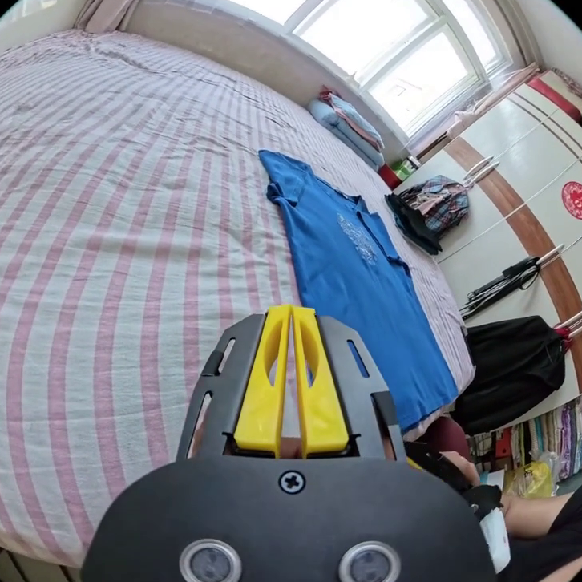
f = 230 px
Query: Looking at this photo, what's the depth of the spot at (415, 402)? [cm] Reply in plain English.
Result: The depth of the spot at (415, 402) is 42.3 cm.
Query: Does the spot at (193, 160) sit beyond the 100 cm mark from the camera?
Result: no
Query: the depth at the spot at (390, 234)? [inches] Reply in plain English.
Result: The spot at (390, 234) has a depth from the camera of 40.7 in.
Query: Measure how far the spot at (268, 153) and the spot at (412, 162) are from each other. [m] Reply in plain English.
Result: Straight-line distance, the spot at (268, 153) to the spot at (412, 162): 2.897 m.
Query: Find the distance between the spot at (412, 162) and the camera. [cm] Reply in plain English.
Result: In this image, the depth of the spot at (412, 162) is roughly 254.4 cm.
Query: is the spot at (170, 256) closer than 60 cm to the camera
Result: yes
